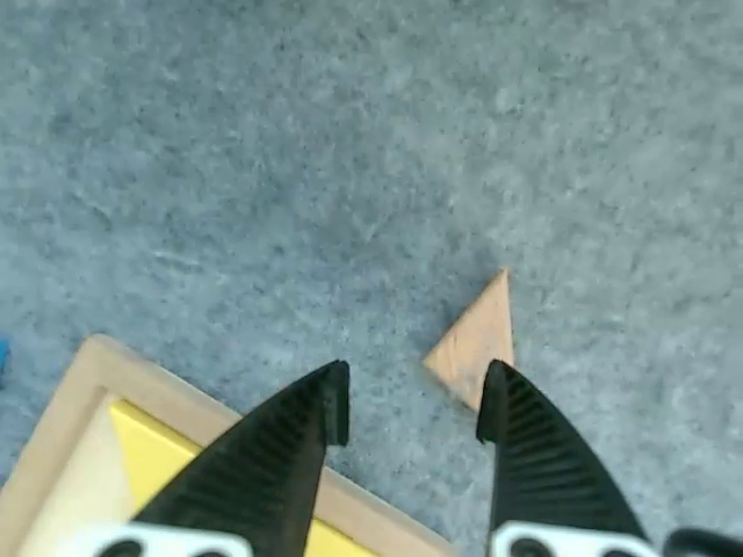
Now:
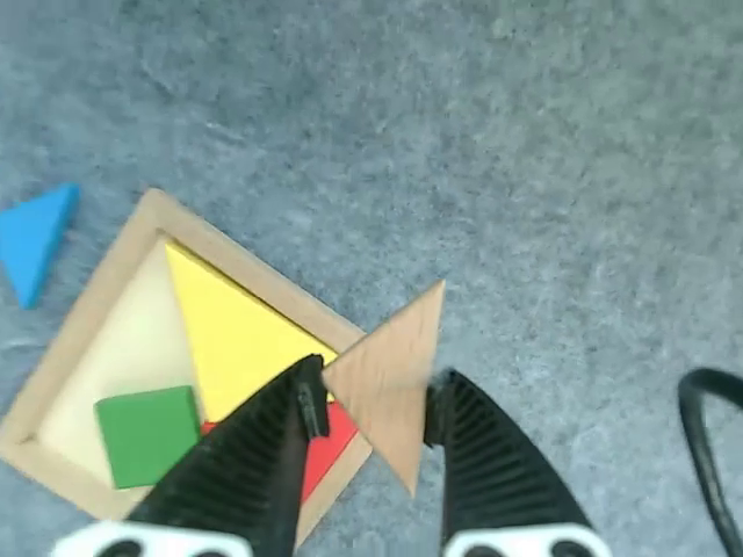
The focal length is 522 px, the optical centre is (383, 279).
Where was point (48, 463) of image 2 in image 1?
out of view
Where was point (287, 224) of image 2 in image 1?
[263, 363]
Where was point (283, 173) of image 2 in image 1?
[254, 300]
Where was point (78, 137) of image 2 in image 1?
[5, 280]
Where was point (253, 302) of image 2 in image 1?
hidden
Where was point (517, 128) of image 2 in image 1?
[541, 218]
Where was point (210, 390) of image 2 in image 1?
out of view
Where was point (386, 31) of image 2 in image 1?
[365, 120]
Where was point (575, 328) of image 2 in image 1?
[653, 472]
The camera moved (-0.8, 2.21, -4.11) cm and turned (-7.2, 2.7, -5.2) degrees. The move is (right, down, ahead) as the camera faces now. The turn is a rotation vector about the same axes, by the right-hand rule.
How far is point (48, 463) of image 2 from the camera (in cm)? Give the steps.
Match in image 1: out of view, so can't triangulate
Depth by eye ≈ 20.3 cm
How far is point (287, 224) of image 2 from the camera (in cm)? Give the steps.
Match in image 1: (263, 363)
Lens distortion: small
With the camera's turn undone = (263, 363) rotated by (7.2, -2.7, 5.2) degrees = (234, 285)
Parallax in y = 285 − 224 = 61 px
Pixels from centre = 285 − 279 = 6 px
Depth = (focal length × move down − pixels from centre × move ahead) ÷ parallax = (522 × 2.21 − 6 × (-4.11)) ÷ 61 = (1153.62 − (-24.66)) ÷ 61 = 1178.28 ÷ 61 = 19.3 cm
